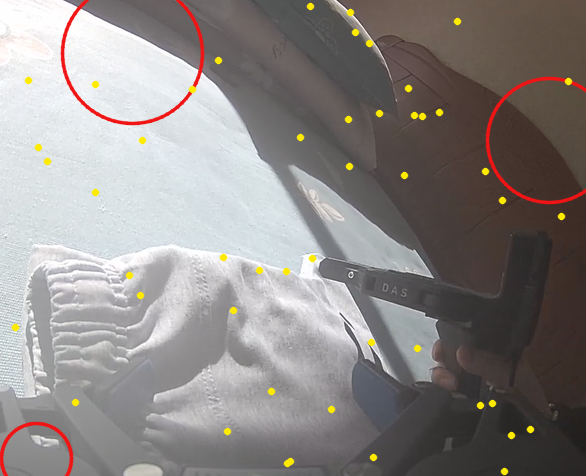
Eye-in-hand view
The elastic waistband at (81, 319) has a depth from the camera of 0.113 metres.
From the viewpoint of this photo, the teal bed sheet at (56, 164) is 0.213 metres away.
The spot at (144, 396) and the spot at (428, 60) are 1.836 metres apart.
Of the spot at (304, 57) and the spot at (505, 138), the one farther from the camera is the spot at (505, 138).
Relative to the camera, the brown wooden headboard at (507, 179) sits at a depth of 1.153 metres.
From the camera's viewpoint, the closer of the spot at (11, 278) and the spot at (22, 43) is the spot at (11, 278).
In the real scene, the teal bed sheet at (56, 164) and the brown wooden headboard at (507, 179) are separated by 1.321 metres, point to point.
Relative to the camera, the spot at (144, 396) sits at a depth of 0.119 metres.
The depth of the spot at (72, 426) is 0.065 metres.
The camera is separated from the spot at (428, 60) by 1.553 metres.
